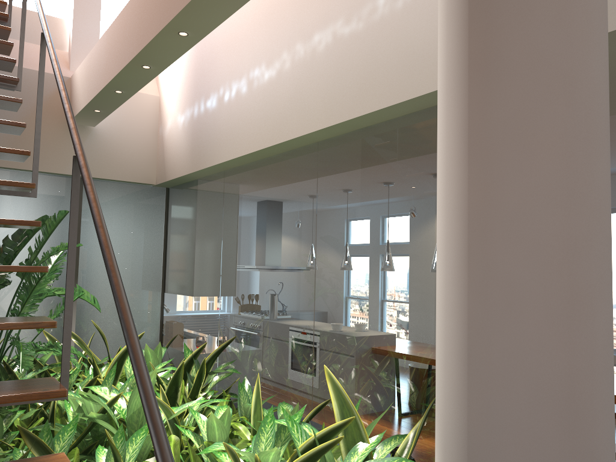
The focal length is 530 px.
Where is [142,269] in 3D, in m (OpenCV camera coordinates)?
(-1.51, 0.35, 4.85)

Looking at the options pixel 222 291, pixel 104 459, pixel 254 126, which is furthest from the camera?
pixel 222 291

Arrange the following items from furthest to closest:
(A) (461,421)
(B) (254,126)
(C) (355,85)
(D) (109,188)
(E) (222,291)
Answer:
1. (D) (109,188)
2. (E) (222,291)
3. (B) (254,126)
4. (C) (355,85)
5. (A) (461,421)

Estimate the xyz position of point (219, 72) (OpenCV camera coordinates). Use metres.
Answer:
(-0.65, -1.16, 3.89)

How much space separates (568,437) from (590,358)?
0.14m

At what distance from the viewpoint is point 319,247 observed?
3.00 metres

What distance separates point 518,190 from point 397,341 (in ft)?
5.34

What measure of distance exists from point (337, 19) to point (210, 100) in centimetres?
151

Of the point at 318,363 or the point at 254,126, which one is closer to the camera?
the point at 318,363

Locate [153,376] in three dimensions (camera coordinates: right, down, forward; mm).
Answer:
(-710, 669, 2446)

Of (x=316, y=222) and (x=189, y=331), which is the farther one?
(x=189, y=331)

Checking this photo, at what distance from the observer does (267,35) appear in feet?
11.0

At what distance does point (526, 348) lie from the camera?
0.92 meters

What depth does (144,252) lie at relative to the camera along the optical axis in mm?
4867

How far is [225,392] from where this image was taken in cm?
336

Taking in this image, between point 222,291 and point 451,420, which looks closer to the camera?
point 451,420

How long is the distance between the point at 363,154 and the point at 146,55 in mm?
1351

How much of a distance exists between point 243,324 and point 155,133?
218cm

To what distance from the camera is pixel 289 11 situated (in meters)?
3.14

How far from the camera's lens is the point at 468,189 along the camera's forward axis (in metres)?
1.00

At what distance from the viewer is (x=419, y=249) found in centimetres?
239

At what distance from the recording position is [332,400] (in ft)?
6.55

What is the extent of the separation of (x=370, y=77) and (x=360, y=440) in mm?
1589
